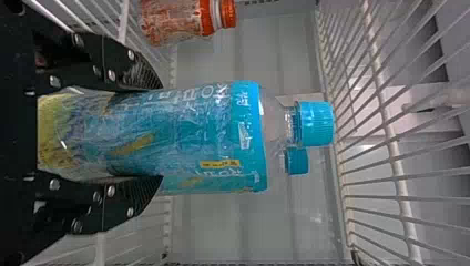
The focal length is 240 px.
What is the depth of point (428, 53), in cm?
41.5
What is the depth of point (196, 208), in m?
0.413
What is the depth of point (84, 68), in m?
0.116
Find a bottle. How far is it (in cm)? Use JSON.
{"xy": [175, 20], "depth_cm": 31.6}
